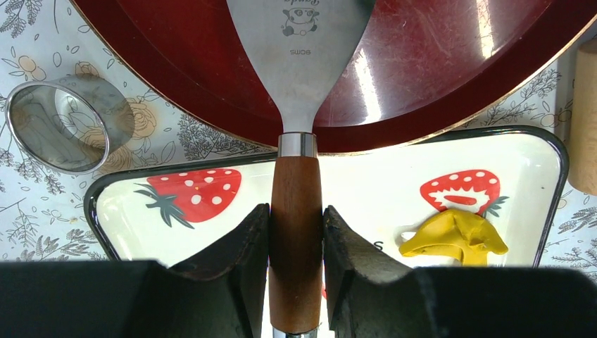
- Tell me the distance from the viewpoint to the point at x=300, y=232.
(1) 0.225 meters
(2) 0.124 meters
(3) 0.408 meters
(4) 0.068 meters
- (2) 0.124 meters
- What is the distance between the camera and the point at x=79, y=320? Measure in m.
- 0.030 meters
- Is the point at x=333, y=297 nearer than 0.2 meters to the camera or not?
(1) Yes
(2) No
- (1) Yes
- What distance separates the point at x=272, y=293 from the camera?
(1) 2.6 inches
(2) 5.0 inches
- (2) 5.0 inches
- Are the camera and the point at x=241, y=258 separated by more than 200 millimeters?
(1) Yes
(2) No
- (2) No
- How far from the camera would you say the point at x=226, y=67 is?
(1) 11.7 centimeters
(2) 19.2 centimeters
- (2) 19.2 centimeters
